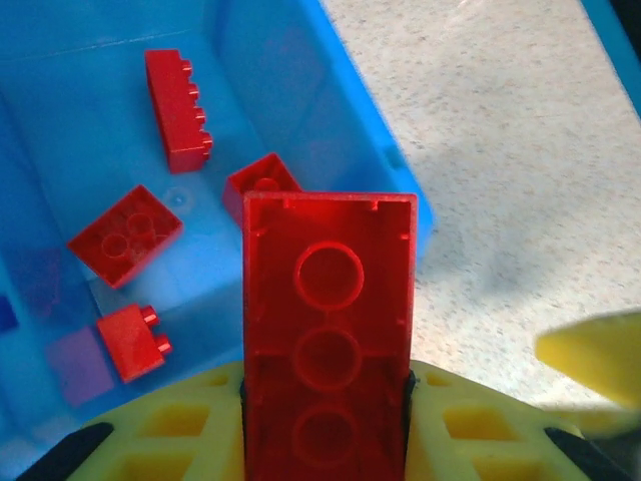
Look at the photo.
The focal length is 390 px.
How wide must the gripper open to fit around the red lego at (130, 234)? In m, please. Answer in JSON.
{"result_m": 0.033}

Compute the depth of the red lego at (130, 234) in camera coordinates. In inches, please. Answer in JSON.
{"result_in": 8.0}

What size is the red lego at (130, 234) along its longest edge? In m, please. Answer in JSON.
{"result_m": 0.047}

